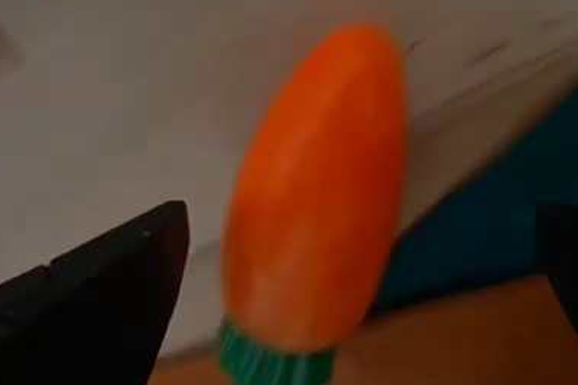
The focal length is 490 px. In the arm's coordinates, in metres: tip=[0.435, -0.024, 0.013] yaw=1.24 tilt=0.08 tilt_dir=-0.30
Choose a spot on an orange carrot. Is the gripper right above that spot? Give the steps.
Orange carrot: at (313, 191)
Where the gripper would land: (365, 228)
Gap right in the picture ≈ -0.012 m
Gap up in the picture ≈ 0.015 m
Picture right, in the arm's axes = (cos(yaw), sin(yaw)) = (cos(1.24), sin(1.24)) = (0.325, 0.946)
Picture up, in the arm's axes = (-sin(yaw), cos(yaw)) = (-0.946, 0.325)
Move = gap right × picture right + gap up × picture up = -0.012 × (0.325, 0.946) + 0.015 × (-0.946, 0.325) = (-0.018, -0.006) m
Goal = tip + move = (0.435, -0.024) + (-0.018, -0.006) = (0.417, -0.030) m
Length of the move = √((-0.018)² + (-0.006)²) = 0.019 m
Lined up (within 0.02 m)? 0.019 < 0.02, so yes
